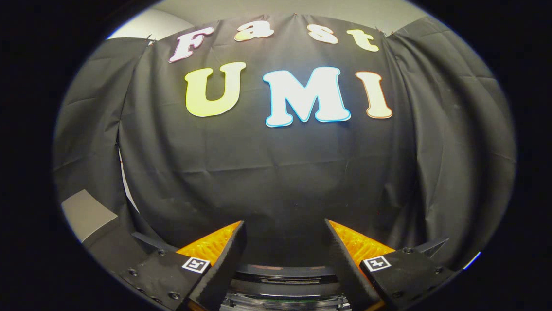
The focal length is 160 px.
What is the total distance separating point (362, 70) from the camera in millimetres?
642

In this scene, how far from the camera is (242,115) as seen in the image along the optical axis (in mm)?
669

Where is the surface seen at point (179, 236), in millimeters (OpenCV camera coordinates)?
(-583, 531, 688)

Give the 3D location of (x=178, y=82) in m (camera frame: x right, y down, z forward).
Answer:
(-0.520, -0.450, 0.638)

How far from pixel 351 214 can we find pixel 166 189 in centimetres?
96.1

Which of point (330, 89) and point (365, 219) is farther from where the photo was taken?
point (365, 219)

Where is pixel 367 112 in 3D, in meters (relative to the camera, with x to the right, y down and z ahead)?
(0.438, -0.247, 0.652)

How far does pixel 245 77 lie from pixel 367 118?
24.23 inches

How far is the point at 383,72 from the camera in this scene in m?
0.647

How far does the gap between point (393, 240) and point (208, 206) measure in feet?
3.513

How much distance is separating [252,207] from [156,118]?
711mm

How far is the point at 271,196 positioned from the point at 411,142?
0.754m

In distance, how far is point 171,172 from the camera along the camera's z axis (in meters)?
0.667

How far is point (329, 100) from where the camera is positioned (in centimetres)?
62.8

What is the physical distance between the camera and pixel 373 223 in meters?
0.695

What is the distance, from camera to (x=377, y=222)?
697mm

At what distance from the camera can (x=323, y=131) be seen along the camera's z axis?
65.0 centimetres

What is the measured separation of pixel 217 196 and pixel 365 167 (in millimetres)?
711

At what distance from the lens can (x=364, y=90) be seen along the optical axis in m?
0.646

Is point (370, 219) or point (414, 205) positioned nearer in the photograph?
point (414, 205)
